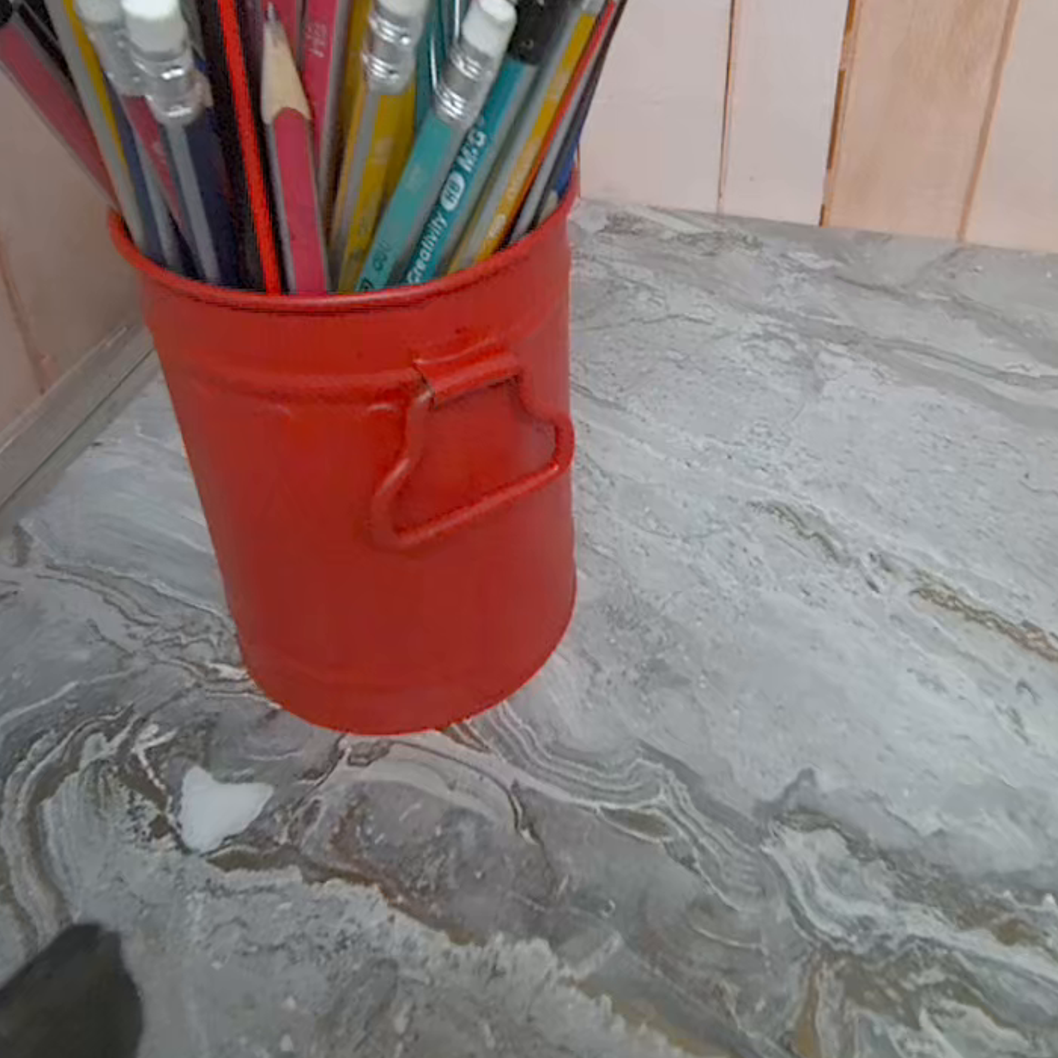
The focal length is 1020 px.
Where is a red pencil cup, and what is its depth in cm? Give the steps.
Location: (378, 414)
Opposite edges: (197, 481), (571, 458)
Size in the image = sqrt((571 - 197)^2 + (481 - 458)^2) = 375 px
Real size: about 7.6 cm
Distance from the camera = focal length * real size / size in the image = 1020 * 7.6 / 375 = 20.7 cm
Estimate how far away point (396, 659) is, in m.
0.224
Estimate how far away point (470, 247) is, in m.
0.182
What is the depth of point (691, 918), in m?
0.208
